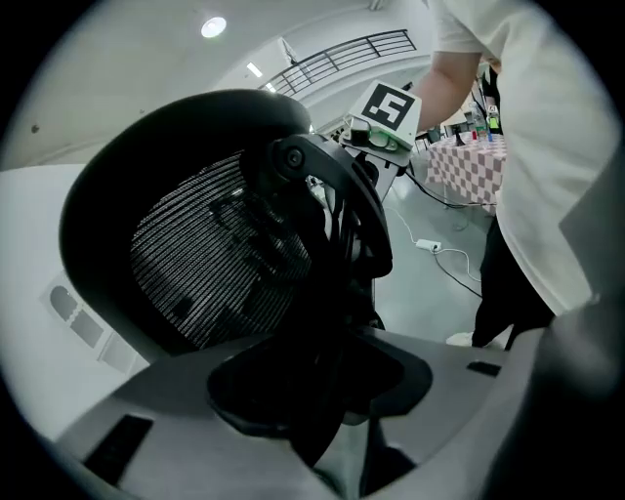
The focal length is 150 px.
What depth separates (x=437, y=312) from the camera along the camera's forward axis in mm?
722

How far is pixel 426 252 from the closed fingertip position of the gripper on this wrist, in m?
1.347

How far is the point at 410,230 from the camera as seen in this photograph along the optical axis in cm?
135.4

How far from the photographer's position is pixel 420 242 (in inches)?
45.87

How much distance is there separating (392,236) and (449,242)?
576 mm

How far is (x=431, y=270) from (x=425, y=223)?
62.3 centimetres

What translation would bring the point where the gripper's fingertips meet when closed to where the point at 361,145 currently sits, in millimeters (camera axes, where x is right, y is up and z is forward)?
(64, 213, 81)

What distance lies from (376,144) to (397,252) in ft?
4.254

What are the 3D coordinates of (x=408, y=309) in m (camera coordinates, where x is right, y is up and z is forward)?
(0.636, -0.404, 0.859)

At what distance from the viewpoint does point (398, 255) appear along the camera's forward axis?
4.040 feet

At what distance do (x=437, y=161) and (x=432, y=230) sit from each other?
656 millimetres

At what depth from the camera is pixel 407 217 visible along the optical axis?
1.531m

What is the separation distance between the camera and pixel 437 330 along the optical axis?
652 mm

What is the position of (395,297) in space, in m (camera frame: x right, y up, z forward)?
(0.594, -0.354, 0.982)

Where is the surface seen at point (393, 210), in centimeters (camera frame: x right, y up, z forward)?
(104.5, 52.4, 179.5)

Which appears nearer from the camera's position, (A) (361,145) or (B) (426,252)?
(A) (361,145)

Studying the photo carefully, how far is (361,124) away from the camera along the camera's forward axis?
16.3cm

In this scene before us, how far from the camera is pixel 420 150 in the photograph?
114.03 inches

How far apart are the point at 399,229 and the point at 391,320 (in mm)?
1017

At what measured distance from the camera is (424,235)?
120.4 cm

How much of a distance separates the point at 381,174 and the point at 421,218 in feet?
5.294
